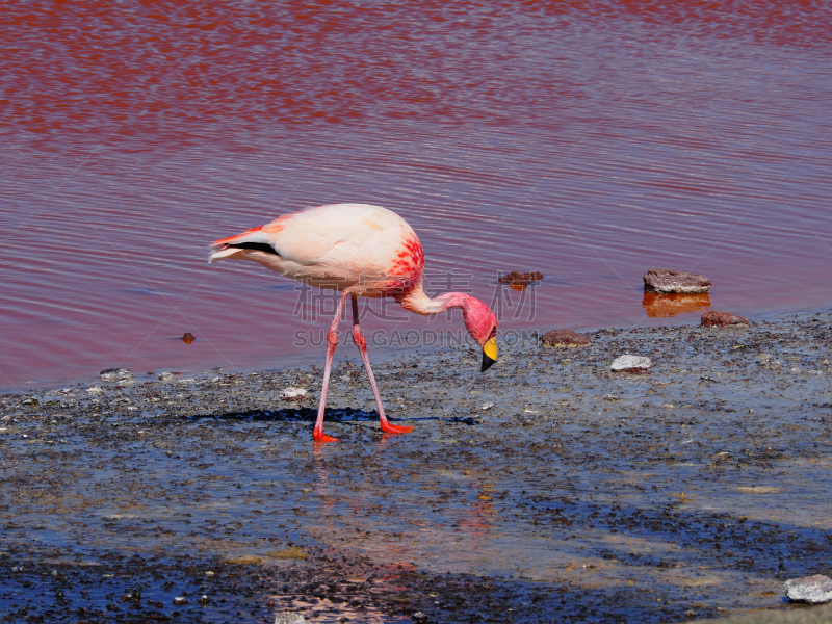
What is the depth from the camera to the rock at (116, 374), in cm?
1579.7
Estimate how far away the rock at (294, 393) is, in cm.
1490.6
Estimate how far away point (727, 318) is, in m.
18.391
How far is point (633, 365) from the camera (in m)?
15.734
